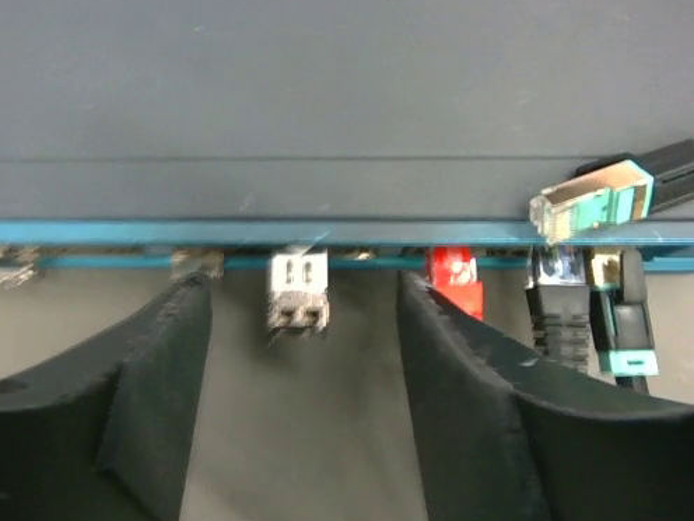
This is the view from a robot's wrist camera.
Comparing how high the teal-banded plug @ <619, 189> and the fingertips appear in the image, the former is higher.
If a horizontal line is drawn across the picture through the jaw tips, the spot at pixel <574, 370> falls below it.
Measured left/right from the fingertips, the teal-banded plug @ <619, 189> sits 6.9 cm right.
